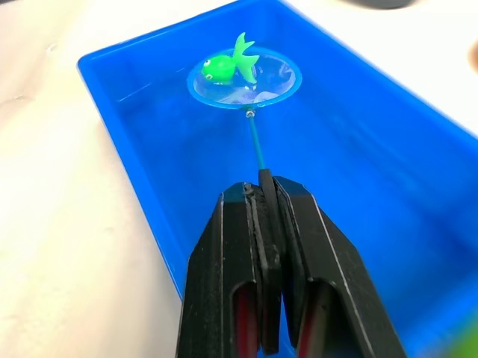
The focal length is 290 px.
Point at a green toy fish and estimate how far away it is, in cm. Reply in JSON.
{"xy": [219, 67], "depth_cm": 20.0}
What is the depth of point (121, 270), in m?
0.202
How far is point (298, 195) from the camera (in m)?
0.074
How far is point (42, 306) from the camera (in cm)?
19.2
